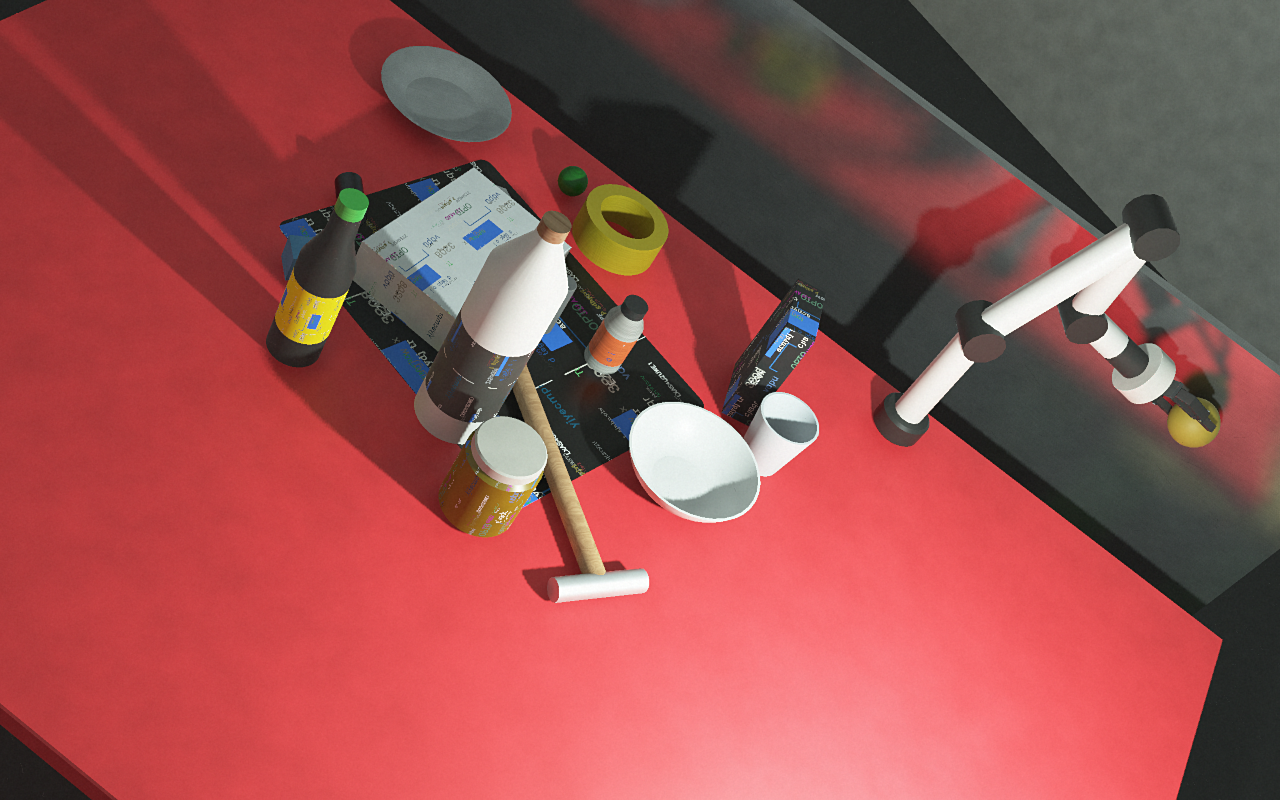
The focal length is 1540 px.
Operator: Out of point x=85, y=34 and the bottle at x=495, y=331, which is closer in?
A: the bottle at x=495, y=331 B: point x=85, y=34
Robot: A
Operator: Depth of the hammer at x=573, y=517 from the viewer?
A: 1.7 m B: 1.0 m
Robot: A
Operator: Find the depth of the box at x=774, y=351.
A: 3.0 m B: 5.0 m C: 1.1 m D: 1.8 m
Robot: D
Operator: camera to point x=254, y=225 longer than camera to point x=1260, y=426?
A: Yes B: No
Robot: B
